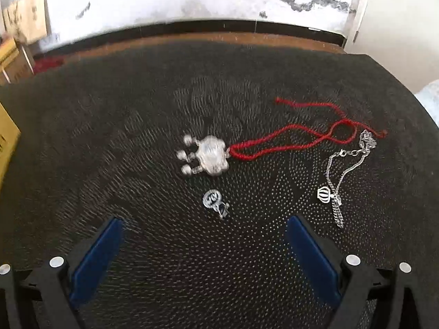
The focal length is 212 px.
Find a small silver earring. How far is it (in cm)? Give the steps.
Position in the image: (215, 203)
Edges: (206, 191), (226, 215)
Size in pixels = √((226 − 206)² + (215 − 191)²) = 31 px
Real size ≈ 2.2 cm
Distance from the camera = focal length × real size / size in pixels = 212 × 2.2 / 31 = 15.0 cm
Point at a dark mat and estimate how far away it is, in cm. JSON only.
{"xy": [168, 279], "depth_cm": 11.4}
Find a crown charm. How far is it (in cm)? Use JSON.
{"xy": [324, 194], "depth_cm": 14.3}
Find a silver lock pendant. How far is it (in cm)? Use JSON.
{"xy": [209, 157], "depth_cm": 15.8}
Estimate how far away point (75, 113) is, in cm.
19.8
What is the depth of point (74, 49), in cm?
119.3
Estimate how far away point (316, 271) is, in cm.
7.1
